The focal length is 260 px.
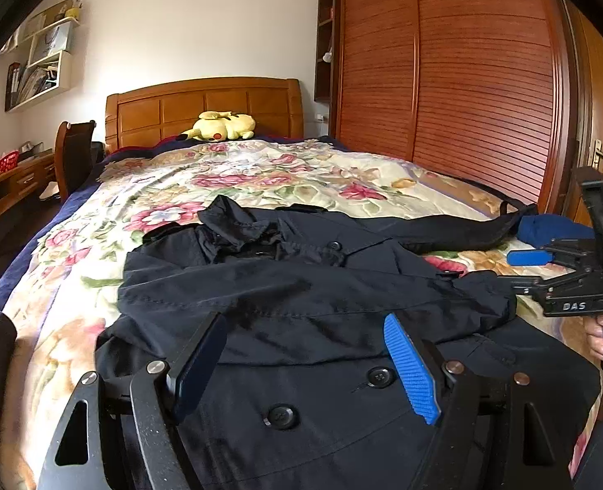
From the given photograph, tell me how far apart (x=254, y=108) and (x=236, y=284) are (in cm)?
159.2

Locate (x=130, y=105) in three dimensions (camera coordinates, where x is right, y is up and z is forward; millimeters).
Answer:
(-1076, 884, 1161)

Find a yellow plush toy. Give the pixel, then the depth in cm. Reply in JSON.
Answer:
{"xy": [222, 125], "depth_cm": 131.5}

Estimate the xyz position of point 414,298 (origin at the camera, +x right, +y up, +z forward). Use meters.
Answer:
(0.133, -0.062, 0.276)

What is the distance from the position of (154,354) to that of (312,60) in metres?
2.053

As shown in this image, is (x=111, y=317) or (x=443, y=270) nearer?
(x=111, y=317)

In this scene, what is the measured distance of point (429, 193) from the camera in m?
0.648

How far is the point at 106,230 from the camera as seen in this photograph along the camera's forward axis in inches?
17.66

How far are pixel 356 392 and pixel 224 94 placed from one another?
1744 mm

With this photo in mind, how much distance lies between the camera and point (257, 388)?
18.3 centimetres

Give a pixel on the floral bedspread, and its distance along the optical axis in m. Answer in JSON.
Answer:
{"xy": [245, 172], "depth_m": 0.905}

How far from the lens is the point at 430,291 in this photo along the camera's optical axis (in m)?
0.282

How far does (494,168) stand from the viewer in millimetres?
685

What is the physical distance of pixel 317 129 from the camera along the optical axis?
1.844 m

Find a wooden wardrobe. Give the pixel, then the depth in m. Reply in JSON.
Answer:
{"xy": [455, 77], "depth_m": 0.701}

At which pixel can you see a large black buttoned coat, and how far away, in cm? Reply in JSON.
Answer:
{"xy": [311, 304], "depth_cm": 27.5}

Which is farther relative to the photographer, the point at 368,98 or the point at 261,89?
the point at 261,89

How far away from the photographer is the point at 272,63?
148.3 cm

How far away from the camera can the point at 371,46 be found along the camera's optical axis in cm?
104.6

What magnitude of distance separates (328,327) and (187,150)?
4.225 feet

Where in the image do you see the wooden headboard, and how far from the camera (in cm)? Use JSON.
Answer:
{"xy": [204, 106], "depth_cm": 138.0}
